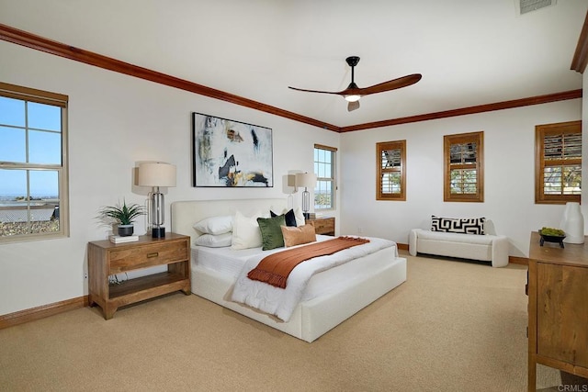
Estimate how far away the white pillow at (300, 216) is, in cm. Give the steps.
Opposite edges: (298, 207), (301, 226)
Real span ≈ 27.1 cm
Span in pixels = sqrt((301 - 298)^2 + (226 - 207)^2) = 19 px
Focal length ≈ 310 px
Depth = focal length * real span / span in pixels = 310 * 27.1 / 19 = 442.2 cm
